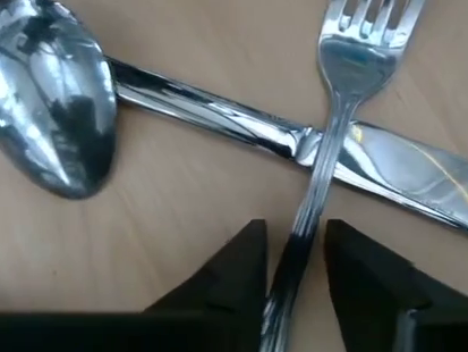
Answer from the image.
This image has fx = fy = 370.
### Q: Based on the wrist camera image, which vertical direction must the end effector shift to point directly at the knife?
up

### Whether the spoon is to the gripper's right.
no

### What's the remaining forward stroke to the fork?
0.6 centimetres

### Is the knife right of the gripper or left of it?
right

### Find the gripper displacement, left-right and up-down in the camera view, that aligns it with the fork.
right 1.1 centimetres, up 3.8 centimetres

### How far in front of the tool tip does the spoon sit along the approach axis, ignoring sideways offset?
0.9 centimetres

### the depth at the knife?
10.1 centimetres

